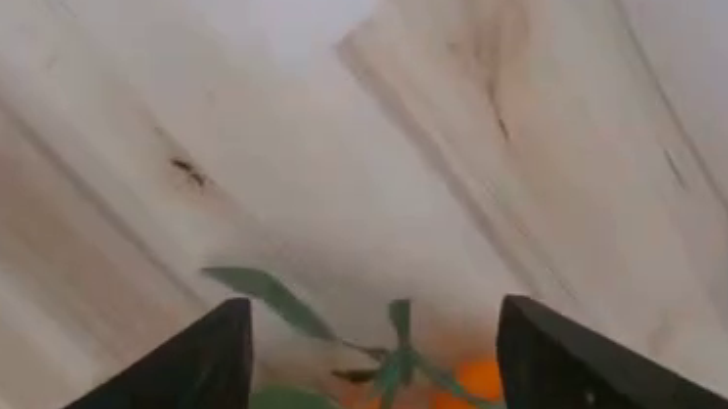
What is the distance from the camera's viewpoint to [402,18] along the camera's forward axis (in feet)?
0.58

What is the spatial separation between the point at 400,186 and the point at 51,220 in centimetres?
9.8

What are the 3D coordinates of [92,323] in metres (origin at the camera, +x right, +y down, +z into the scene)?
(-0.077, 0.034, 0.175)

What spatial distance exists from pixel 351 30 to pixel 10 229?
107mm

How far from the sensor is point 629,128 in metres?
0.20

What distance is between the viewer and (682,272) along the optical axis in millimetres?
221

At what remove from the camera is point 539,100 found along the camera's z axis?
19.3 centimetres

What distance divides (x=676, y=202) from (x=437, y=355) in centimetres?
9.2

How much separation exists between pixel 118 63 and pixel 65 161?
3.0 cm

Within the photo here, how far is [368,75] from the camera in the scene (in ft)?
0.59

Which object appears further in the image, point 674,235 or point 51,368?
point 674,235

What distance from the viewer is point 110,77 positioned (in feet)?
0.53

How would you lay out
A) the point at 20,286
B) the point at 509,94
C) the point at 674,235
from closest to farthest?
the point at 20,286, the point at 509,94, the point at 674,235

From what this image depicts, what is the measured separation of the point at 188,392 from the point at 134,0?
0.402ft

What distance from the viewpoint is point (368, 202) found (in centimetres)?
18.7

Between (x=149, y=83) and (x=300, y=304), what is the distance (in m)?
0.08

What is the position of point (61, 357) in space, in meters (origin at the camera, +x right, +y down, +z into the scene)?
(-0.087, 0.044, 0.175)

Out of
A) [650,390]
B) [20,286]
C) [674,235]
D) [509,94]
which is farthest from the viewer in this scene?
[674,235]

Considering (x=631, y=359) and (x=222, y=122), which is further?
(x=222, y=122)

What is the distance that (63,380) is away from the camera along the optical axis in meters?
0.18

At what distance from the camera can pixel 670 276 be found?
22.0 centimetres

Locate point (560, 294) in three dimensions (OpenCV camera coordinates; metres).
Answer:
(0.063, 0.029, 0.211)

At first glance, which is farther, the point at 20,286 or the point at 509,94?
the point at 509,94
